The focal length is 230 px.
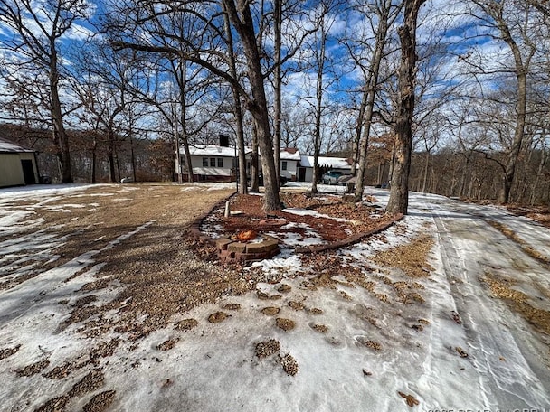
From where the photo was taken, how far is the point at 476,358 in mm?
1897

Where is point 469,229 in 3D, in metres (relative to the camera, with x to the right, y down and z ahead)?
(4.76, 0.59, 5.62)

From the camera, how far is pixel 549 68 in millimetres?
6320

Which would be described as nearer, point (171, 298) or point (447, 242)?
point (171, 298)

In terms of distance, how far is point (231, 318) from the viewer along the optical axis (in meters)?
2.32

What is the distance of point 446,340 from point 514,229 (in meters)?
5.83

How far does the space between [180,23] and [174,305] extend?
694 inches

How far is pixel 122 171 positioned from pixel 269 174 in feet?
167

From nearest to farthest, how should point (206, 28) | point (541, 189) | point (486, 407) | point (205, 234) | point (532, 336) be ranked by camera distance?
1. point (486, 407)
2. point (532, 336)
3. point (205, 234)
4. point (206, 28)
5. point (541, 189)

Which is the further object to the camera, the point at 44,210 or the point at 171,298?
the point at 44,210

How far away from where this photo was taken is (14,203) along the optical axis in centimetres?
869

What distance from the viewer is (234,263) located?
138 inches

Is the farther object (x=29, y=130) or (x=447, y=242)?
(x=29, y=130)

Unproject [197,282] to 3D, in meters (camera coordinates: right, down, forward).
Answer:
(-0.98, 0.98, 3.01)

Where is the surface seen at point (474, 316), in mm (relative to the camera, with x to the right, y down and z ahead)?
(2135, 1186, 2434)

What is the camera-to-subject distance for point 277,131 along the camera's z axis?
1029 centimetres

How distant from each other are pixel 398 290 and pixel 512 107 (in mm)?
15249

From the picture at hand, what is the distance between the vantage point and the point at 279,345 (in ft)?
6.49

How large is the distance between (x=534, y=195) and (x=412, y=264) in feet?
105

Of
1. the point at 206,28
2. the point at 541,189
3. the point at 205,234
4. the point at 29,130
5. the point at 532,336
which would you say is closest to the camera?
the point at 532,336

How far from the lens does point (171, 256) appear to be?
3804 mm

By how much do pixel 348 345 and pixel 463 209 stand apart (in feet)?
31.2

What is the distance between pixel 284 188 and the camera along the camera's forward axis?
15673 mm
